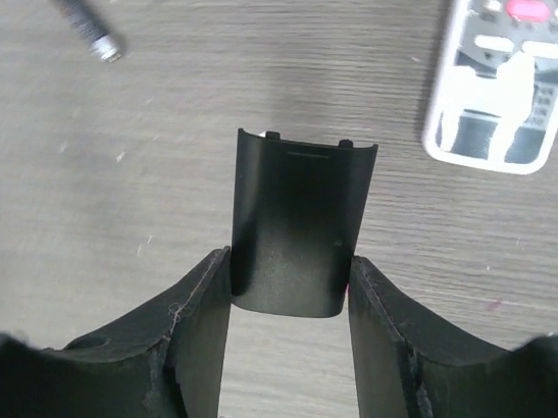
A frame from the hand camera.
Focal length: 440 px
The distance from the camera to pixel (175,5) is 0.212 metres.
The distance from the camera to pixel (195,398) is 0.093 metres.
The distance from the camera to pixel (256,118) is 0.222 metres.
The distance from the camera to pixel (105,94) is 0.234 metres.
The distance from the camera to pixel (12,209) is 0.270 metres.
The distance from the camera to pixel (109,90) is 0.233 metres.
